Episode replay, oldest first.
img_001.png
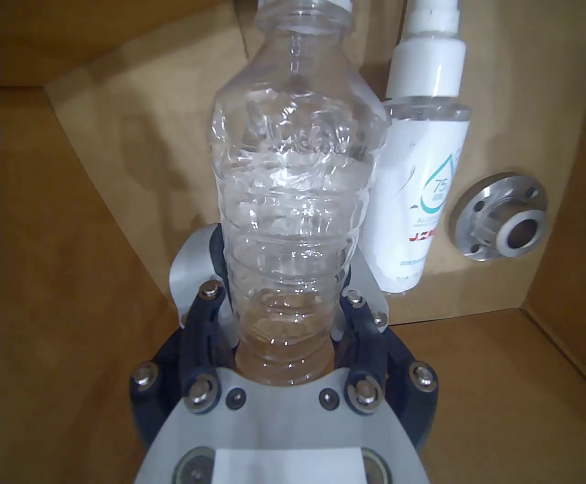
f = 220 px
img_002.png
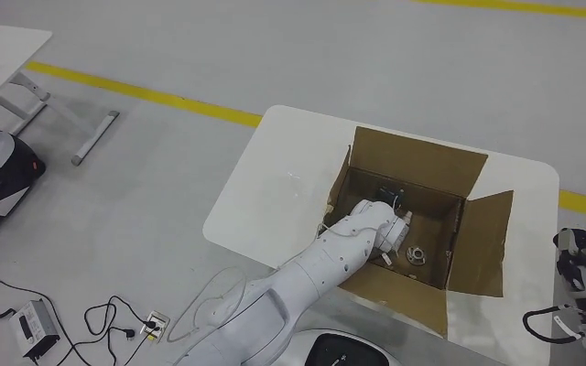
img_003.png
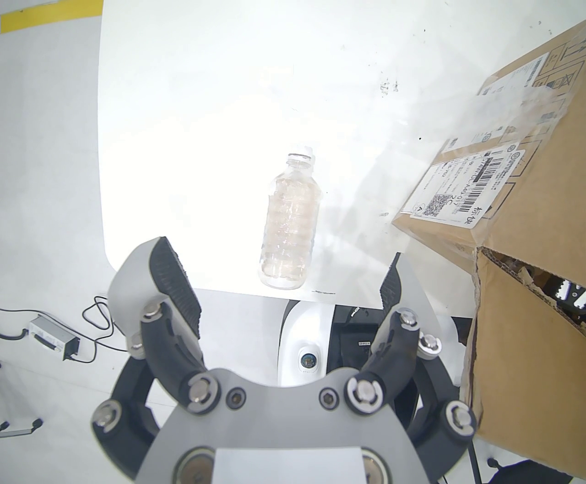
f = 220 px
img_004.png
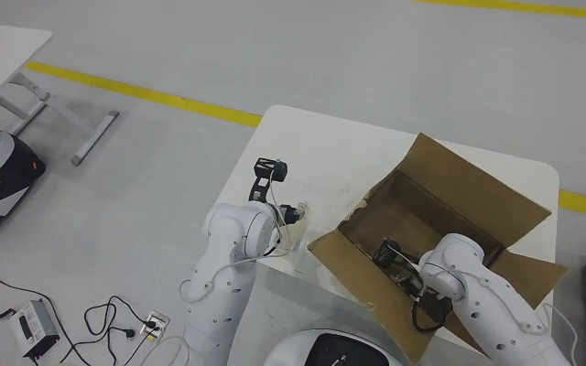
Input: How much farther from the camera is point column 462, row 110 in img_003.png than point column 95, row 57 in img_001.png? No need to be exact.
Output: 173 mm
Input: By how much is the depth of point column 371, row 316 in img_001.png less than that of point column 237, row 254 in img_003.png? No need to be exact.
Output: 253 mm
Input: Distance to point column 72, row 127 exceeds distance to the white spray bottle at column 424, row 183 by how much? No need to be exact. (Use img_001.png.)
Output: 22 mm
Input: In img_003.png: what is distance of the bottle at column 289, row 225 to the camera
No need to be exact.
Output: 271 mm
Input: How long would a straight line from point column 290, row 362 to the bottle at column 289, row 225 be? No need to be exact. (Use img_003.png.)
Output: 571 mm
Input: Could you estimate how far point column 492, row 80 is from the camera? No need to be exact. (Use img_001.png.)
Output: 101 mm
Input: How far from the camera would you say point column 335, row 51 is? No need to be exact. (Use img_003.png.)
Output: 271 mm
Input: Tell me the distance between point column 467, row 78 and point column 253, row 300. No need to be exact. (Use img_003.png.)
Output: 993 mm
